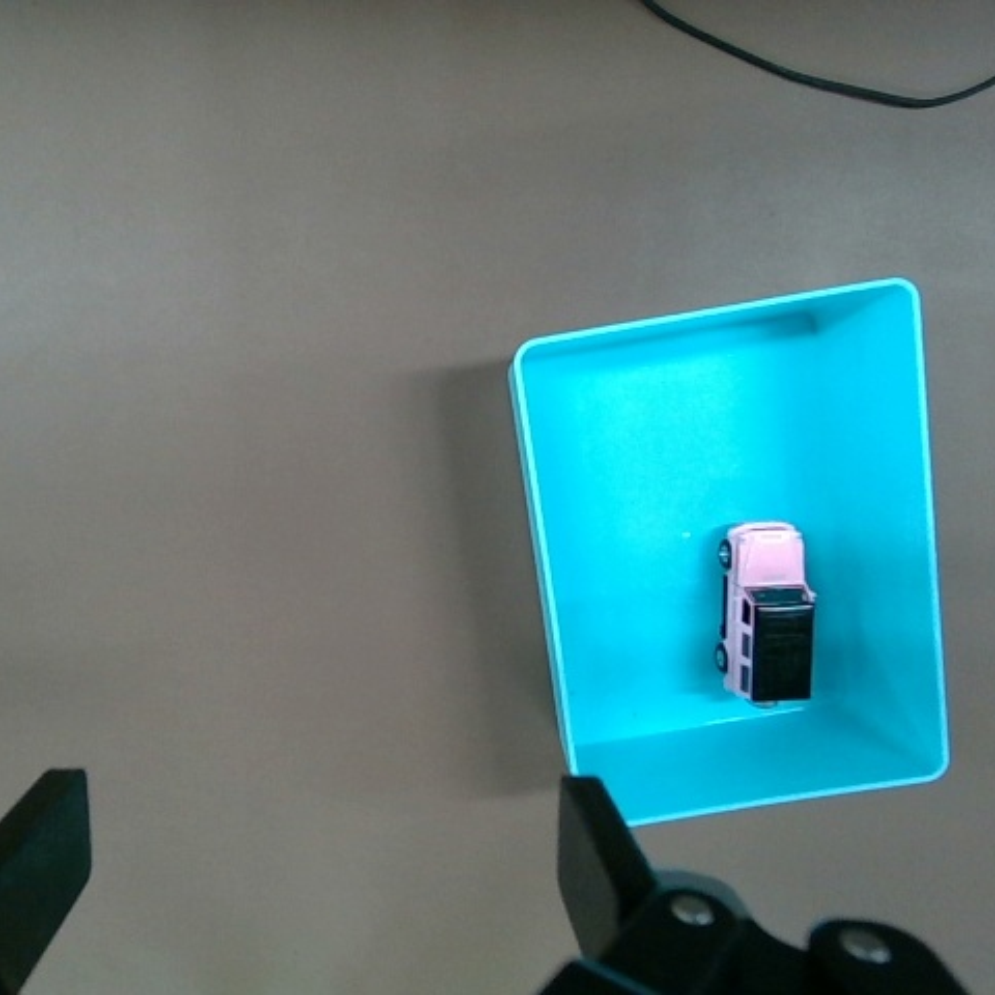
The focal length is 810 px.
The pink jeep toy has a depth from the camera of 0.523 m.
The pink jeep toy is roughly 0.058 m across.
From where the picture was taken, the turquoise bin is about 0.565 m away.
The vector from the turquoise bin at (666, 430) to the pink jeep toy at (763, 651) has a length of 0.162 m.
The overall length of the pink jeep toy works out to 0.120 m.
